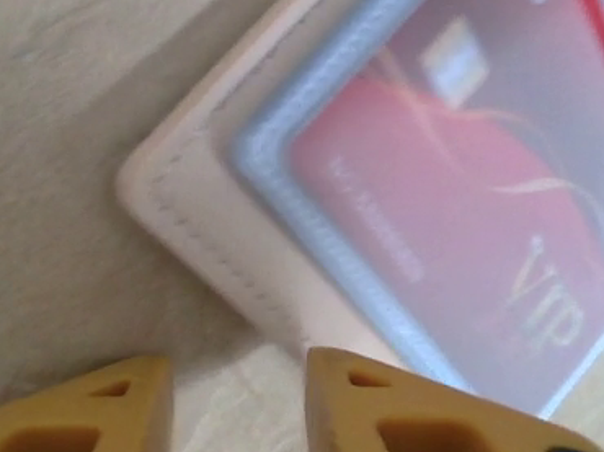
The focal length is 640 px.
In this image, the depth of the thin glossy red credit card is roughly 9.6 cm.
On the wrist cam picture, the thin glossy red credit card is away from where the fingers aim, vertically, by 2.7 cm up.
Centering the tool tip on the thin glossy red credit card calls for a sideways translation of 3.6 cm to the right.
